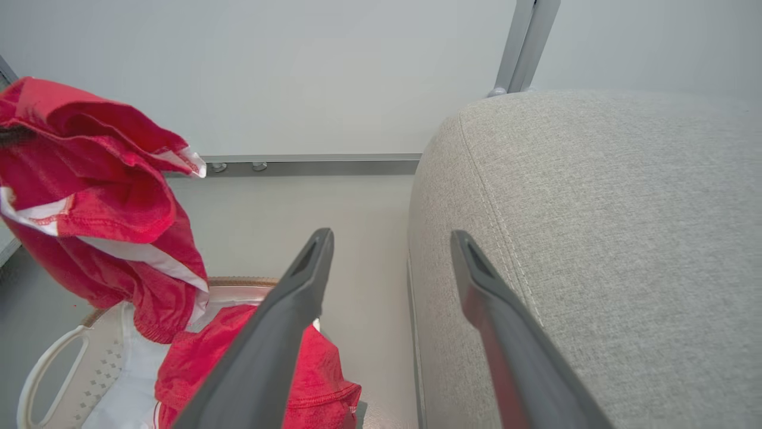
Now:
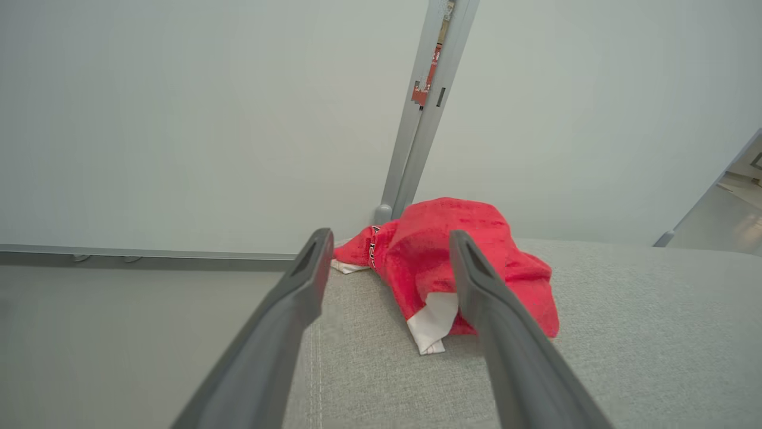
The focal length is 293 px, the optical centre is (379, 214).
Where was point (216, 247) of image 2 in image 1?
[331, 149]
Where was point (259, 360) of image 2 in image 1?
on the gripper
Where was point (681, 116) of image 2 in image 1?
out of view
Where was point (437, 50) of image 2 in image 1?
out of view
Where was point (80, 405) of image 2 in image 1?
[246, 276]
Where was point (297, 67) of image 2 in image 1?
out of view
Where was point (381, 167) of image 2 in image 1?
[498, 40]
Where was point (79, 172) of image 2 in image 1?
[212, 81]
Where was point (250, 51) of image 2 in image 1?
out of view
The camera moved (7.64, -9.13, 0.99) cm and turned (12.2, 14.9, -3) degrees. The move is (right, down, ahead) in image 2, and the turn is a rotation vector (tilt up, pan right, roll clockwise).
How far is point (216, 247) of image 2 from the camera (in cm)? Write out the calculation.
In image 1: (331, 149)
Lens distortion: small
Corrected for the turn = (331, 149) rotated by (-12.2, -14.9, 3) degrees = (252, 206)
Disparity in y = 206 - 247 = -41 px
Pixels from centre = 206 - 214 = -8 px
Depth = (focal length * move down - pixels from centre * move ahead) / disparity = (293 * (-9.13) - (-8) * 0.99) / (-41) = (-2675.09 - (-7.92)) / (-41) = -2667.17 / (-41) = 65.1 cm
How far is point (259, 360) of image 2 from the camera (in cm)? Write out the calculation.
In image 1: it moves with the camera, so can't triangulate
Depth ~ 6.3 cm
